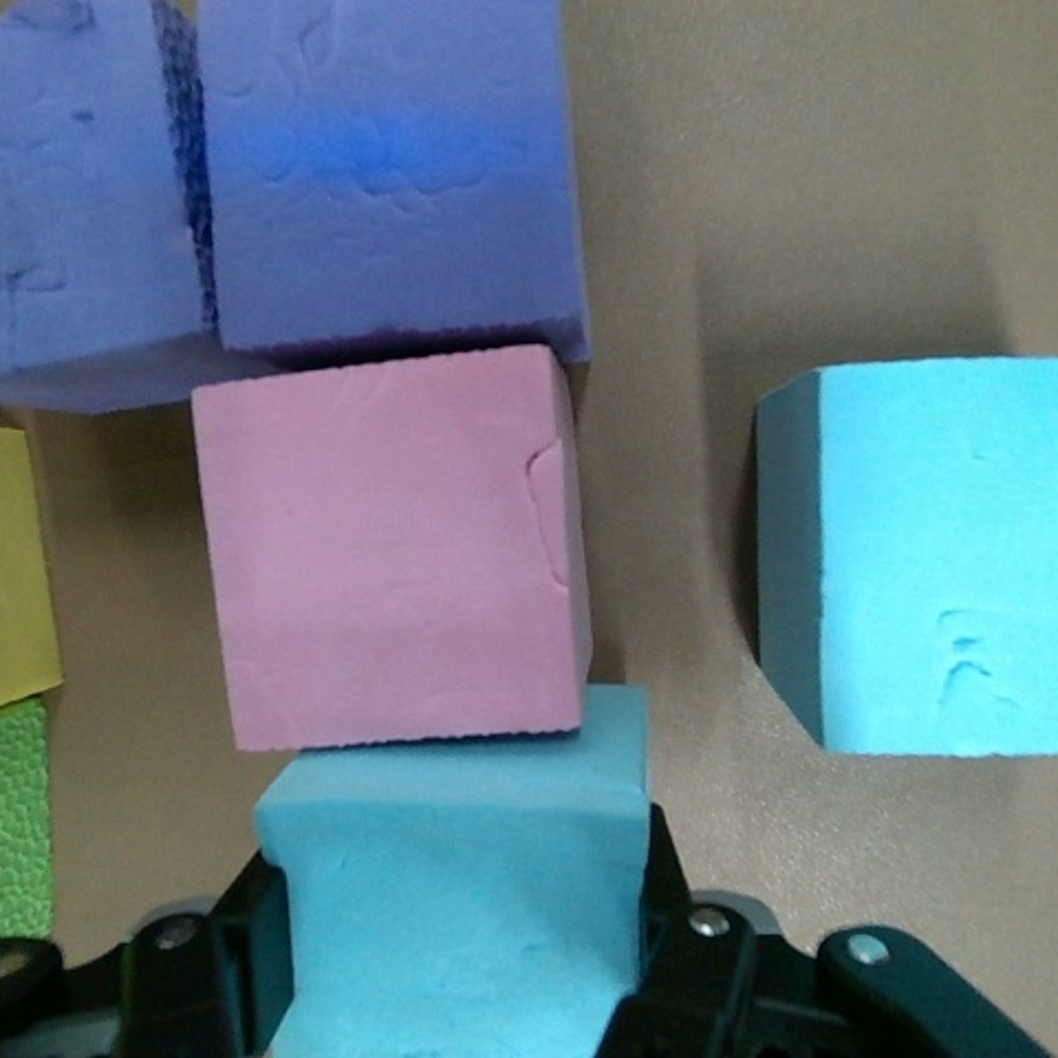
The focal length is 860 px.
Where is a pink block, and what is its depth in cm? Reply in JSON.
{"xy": [395, 530], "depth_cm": 13.9}
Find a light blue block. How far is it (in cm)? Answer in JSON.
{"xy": [992, 534], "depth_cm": 13.1}
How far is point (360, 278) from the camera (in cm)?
13.8
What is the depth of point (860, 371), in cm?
13.2
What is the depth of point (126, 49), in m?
0.138
